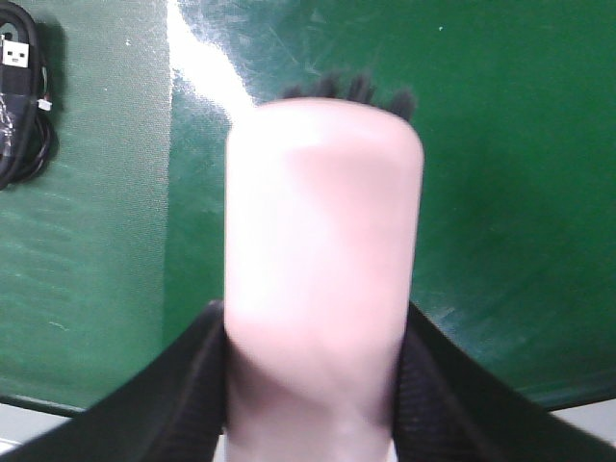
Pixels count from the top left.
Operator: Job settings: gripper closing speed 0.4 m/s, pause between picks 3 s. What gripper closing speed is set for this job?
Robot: 0.4 m/s
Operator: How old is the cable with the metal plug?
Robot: The photo can't tell us how old the cable is.
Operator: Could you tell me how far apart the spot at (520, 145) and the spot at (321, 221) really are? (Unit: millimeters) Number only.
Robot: 190
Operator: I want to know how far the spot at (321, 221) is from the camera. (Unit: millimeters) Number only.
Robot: 92
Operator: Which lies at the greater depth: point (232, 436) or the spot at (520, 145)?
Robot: spot at (520, 145)
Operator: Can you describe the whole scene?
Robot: A pale pink, elongated object is seen from above between dark gripper parts, over a shiny green surface. A black cable with a metal plug lies at the upper left, and a bright patch of light reflects off the surface near the top.
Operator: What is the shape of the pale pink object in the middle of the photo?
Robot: It is long with a rounded top end.
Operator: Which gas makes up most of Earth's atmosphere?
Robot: Nitrogen makes up most of Earth's atmosphere.
